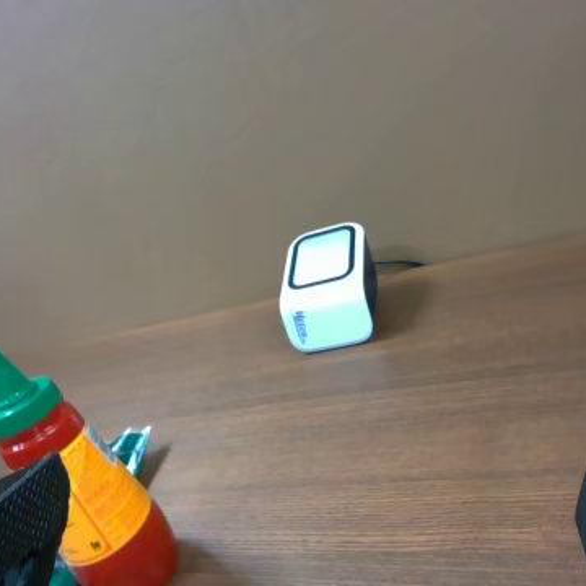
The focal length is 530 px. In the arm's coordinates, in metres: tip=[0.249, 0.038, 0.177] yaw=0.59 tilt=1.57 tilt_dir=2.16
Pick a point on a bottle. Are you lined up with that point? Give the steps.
Bottle: at (118, 539)
Spot straight below the gripper: below the picture
Error right in the picture ≈ -0.177 m
Error up in the picture ≈ 0.149 m
Picture right, in the arm's axes = (cos(yaw), sin(yaw)) = (cos(0.59), sin(0.59)) = (0.831, 0.556)
Picture up, in the arm's axes = (-sin(yaw), cos(yaw)) = (-0.556, 0.831)
Move = error right · picture right + error up · picture up = -0.177 · (0.831, 0.556) + 0.149 · (-0.556, 0.831) = (-0.230, 0.025) m
Goal = tip + move = (0.249, 0.038) + (-0.230, 0.025) = (0.019, 0.063) m
Distance to move = √((-0.230)² + 0.025²) = 0.231 m
Lined up (within 0.02 m)? 0.231 ≥ 0.02, so no
